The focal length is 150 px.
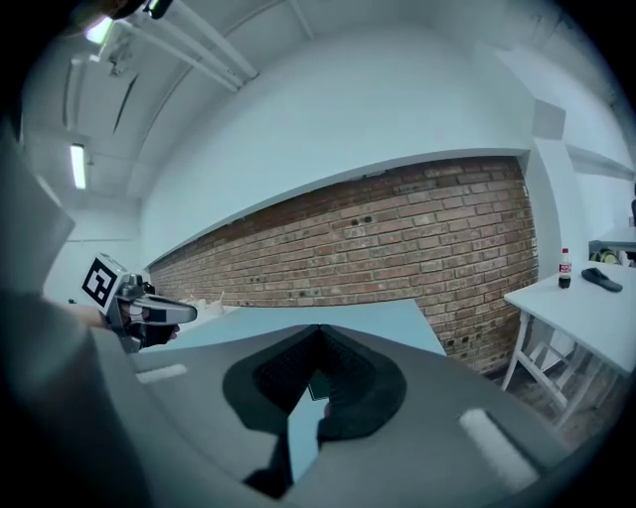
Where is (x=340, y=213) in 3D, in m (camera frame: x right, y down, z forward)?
(0.099, -0.204, 0.768)

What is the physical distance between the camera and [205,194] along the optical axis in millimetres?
988

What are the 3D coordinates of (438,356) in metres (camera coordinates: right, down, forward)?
(0.059, 0.052, 0.055)

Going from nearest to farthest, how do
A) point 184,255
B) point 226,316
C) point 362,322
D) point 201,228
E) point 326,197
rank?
point 362,322, point 326,197, point 226,316, point 201,228, point 184,255

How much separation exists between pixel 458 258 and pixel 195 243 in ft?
6.782

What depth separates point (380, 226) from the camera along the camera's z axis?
2.310ft

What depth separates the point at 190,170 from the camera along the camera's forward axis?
109.7 centimetres

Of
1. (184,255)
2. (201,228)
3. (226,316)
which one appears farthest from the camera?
(184,255)

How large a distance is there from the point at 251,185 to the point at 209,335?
85.7 centimetres

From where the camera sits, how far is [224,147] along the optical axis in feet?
2.964

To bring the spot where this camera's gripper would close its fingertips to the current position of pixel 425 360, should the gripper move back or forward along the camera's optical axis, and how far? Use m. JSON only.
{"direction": "back", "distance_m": 0.052}

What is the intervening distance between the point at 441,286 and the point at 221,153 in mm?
1685

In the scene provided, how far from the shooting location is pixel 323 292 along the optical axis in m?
0.819

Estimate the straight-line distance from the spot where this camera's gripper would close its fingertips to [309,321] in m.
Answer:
0.607

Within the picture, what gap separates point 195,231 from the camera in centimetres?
105.6

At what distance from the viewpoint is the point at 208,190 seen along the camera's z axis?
3.189 ft

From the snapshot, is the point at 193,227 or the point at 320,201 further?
the point at 193,227

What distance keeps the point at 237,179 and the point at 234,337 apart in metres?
0.923

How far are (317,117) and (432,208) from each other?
0.757m

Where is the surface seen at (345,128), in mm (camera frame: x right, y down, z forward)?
(116, -604, 603)

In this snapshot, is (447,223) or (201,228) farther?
(201,228)

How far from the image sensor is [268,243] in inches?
36.69

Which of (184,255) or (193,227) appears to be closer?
(193,227)

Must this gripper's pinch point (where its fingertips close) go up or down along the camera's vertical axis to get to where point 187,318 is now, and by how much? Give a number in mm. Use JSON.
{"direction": "down", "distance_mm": 48}

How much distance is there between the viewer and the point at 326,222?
797mm

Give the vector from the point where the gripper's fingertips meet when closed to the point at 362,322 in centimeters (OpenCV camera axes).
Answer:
(16.7, 22.4, 44.3)

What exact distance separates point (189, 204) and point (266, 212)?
2.964 feet
